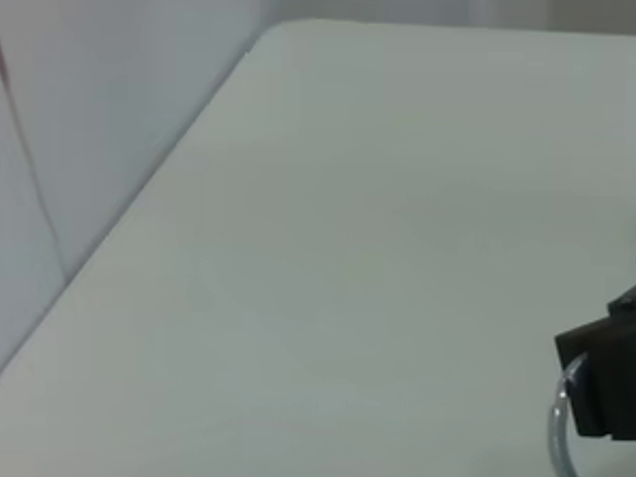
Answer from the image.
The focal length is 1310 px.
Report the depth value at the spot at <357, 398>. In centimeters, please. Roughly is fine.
I'd estimate 51 cm.
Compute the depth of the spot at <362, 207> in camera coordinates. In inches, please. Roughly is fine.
I'd say 25 in.
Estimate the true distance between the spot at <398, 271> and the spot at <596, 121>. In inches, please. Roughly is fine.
Roughly 6 in.
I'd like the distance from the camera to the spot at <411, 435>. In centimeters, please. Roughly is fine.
49 cm.
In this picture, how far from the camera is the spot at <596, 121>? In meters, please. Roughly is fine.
0.67 m.
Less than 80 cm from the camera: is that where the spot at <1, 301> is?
Yes.
